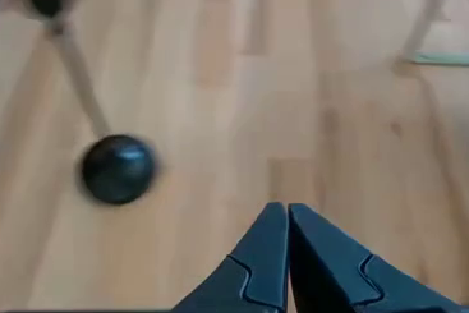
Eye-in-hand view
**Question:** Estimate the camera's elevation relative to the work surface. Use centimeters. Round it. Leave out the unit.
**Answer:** 33

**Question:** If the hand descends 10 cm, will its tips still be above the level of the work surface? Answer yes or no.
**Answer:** yes

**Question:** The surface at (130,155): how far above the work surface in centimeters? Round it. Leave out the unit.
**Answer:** 2

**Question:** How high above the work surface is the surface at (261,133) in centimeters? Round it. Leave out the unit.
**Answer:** 0

